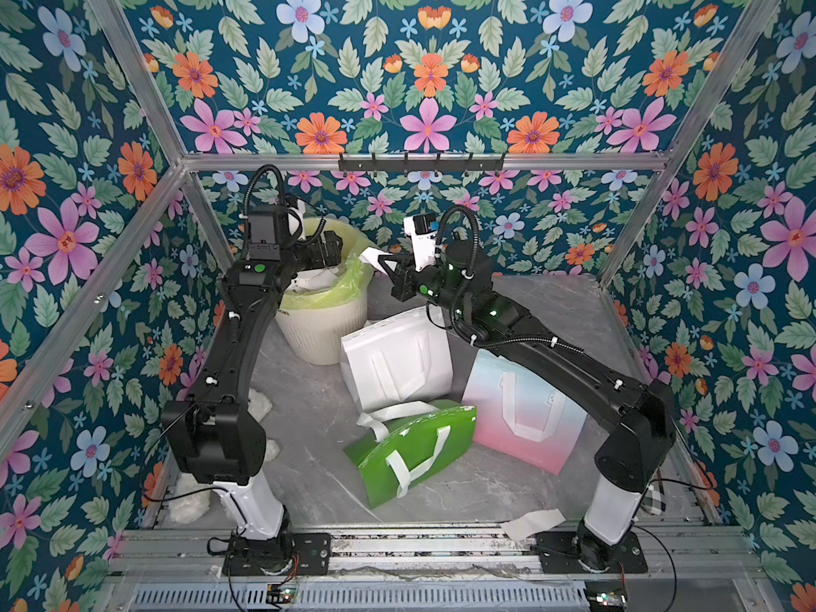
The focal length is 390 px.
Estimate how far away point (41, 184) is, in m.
0.611
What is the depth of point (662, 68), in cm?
81.1
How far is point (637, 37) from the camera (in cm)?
76.5
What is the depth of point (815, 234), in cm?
63.8
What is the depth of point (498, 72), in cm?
80.9
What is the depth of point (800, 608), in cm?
66.9
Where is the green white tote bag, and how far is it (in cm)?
(404, 445), 68.3 cm
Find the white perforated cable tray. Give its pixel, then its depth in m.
(307, 595), 0.714 m
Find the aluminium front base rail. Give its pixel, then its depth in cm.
(374, 558), 76.4 cm
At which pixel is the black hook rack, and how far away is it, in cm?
(344, 165), 93.5 cm
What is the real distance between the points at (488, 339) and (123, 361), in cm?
73.6
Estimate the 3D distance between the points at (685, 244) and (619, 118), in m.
0.337
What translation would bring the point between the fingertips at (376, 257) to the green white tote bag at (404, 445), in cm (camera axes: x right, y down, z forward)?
5.2, 33.9, -3.9
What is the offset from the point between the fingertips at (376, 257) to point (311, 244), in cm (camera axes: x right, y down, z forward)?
-12.2, -2.4, 0.2
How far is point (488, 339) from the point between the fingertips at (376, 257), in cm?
26.9
